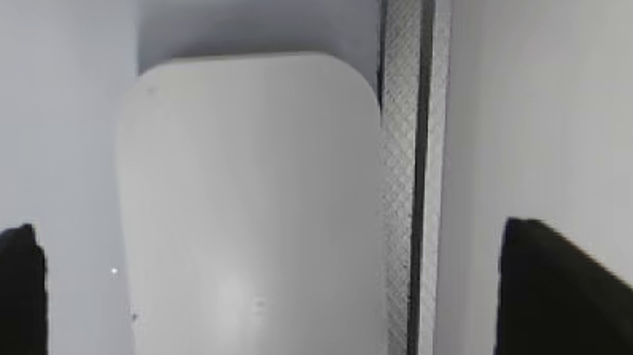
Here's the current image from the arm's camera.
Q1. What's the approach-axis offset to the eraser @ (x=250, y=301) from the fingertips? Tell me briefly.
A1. 69 millimetres forward.

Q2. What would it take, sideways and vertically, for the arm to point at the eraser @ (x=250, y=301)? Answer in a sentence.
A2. Adjust 4 millimetres left and 59 millimetres down.

